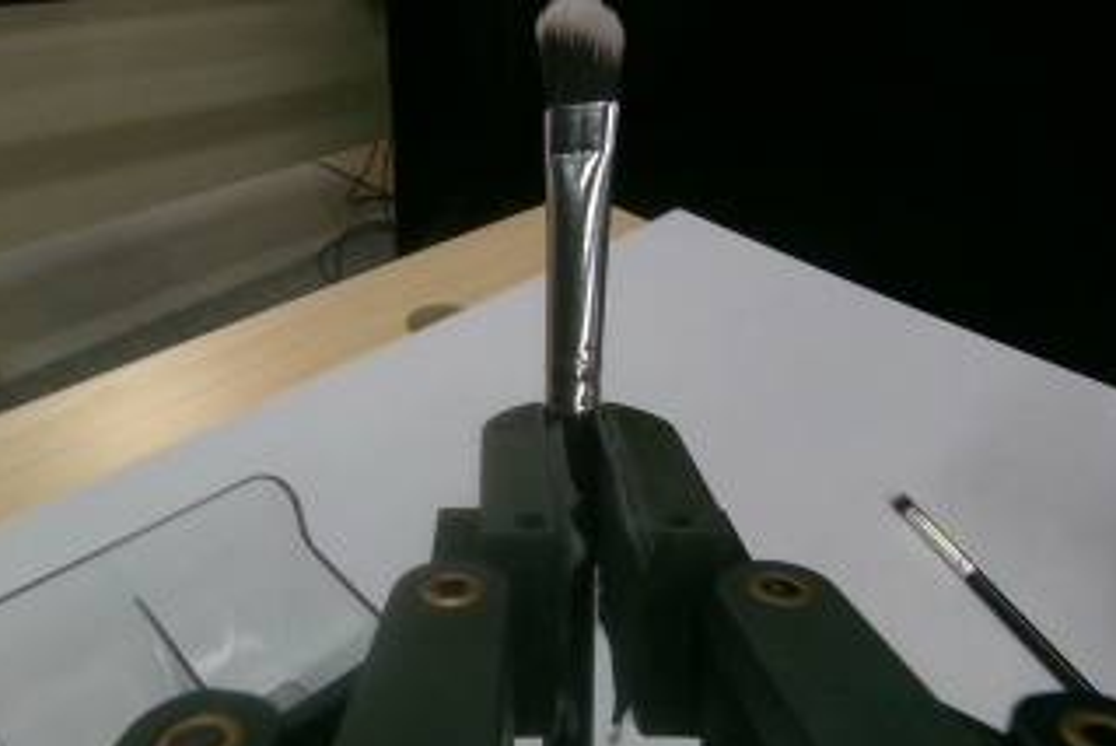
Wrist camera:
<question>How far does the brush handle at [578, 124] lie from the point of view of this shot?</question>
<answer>9 cm</answer>
